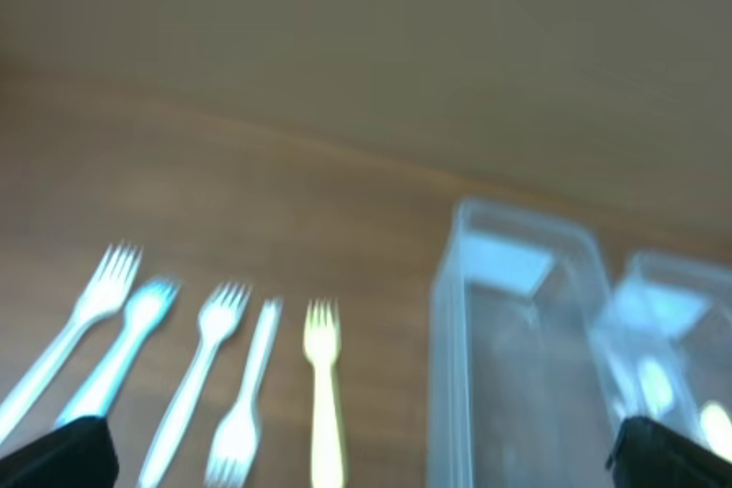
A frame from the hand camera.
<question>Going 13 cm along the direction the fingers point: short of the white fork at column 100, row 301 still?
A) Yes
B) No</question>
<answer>A</answer>
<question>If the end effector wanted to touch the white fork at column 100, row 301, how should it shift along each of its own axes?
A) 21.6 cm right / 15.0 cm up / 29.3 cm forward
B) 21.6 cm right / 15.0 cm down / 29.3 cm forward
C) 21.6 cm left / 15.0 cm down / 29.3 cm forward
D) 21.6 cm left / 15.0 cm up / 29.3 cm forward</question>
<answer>C</answer>
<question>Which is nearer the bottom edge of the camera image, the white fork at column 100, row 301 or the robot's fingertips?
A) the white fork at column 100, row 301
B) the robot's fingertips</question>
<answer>B</answer>
